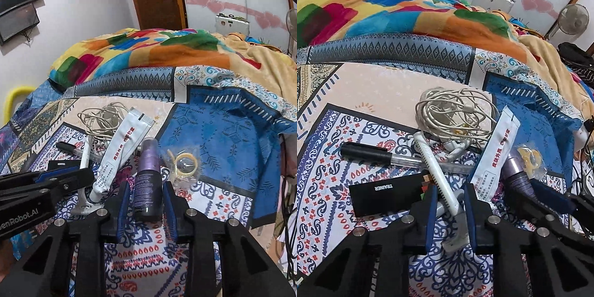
So is the spot at pixel column 453, row 274 further from the camera than 240 mm, would you say? Yes or no?
Answer:
no
Estimate depth: the black pen @ column 366, row 152. Use millimeters.
Answer:
121 mm
Depth of the white disposable razor @ column 436, row 173 from the viewer (millimeters)?
Answer:
119 mm
Quick one: depth of the patterned bedspread @ column 327, row 126 (millimeters)?
Answer:
124 mm
